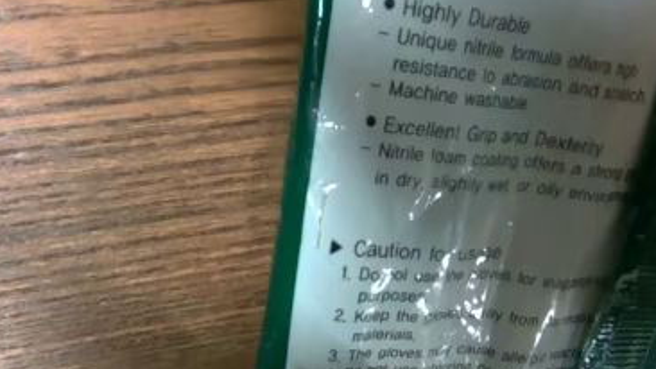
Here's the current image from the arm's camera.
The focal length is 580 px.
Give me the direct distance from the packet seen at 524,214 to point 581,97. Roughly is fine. Around 19 mm.
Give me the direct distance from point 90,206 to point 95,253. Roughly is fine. Around 7 mm.
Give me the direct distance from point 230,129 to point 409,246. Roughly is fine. Around 31 mm.
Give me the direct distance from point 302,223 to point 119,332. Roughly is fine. Around 33 mm.
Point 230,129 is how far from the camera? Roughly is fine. Around 86 mm.
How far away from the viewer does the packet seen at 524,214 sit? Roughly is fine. Around 89 mm.
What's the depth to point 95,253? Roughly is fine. Around 85 mm.
